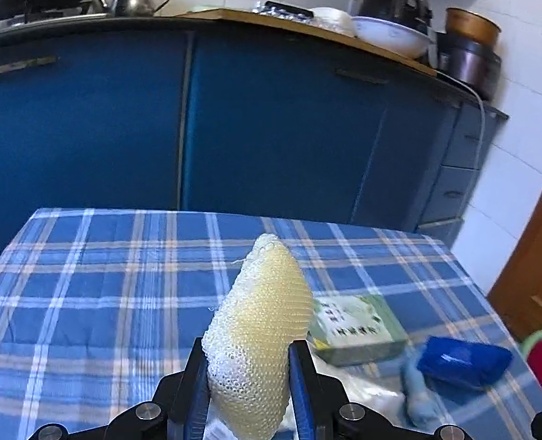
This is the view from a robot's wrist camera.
> Estimate the true distance between the point at (253, 301) and the point at (115, 385).
(1) 50.8 cm
(2) 14.6 cm
(3) 22.2 cm
(4) 33.5 cm
2
> Is the point at (146, 262) nearer than 40 cm to the camera or not?
(1) Yes
(2) No
1
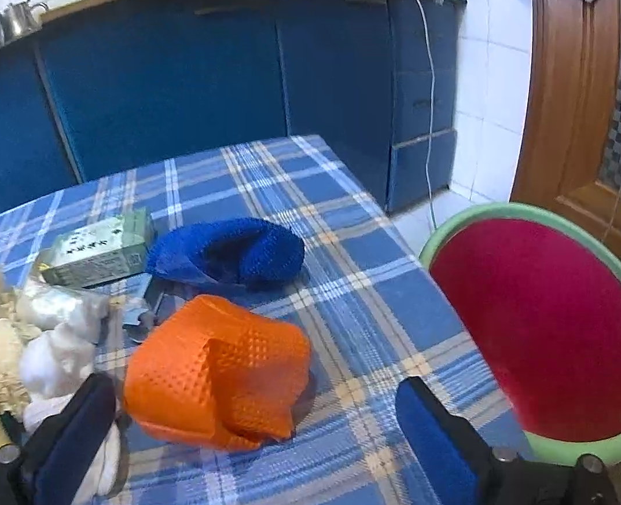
> Estimate the true distance between the point at (446, 450) and the point at (383, 302).
(1) 12.8 cm
(2) 21.9 cm
1
> Is the point at (446, 450) nearer than 10 cm to the camera or not?
(1) No
(2) Yes
2
